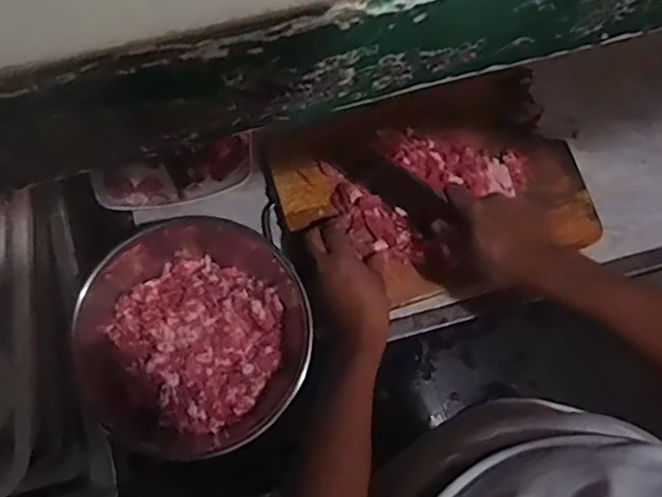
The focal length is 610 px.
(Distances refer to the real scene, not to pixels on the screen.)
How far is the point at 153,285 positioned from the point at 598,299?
466 millimetres

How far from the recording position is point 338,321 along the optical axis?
64.0 centimetres

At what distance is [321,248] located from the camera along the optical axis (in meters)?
0.67

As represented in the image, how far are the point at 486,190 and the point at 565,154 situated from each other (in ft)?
0.38

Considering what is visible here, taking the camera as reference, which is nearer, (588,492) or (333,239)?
(588,492)

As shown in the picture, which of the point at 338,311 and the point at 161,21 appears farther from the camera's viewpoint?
the point at 338,311

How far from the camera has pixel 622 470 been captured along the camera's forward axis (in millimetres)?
401

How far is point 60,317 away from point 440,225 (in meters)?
0.44

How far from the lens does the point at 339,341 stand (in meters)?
0.63

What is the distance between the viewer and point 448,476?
18.08 inches

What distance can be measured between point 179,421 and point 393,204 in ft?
1.12

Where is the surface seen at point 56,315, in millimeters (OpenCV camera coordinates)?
(-312, 76, 696)

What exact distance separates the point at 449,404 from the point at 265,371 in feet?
2.87

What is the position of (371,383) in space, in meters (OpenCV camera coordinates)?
(0.039, 0.129, 0.586)

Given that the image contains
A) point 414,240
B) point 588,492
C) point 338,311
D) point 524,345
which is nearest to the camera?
point 588,492

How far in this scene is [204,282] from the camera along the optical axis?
69.2cm

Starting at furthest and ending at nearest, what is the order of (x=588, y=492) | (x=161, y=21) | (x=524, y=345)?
(x=524, y=345)
(x=588, y=492)
(x=161, y=21)

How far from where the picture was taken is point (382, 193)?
72.3cm

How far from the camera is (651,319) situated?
20.22 inches

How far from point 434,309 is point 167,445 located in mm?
343

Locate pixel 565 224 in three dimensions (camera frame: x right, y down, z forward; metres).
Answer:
(0.280, -0.028, 0.729)

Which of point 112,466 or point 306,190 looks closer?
point 112,466

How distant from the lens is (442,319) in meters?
0.75
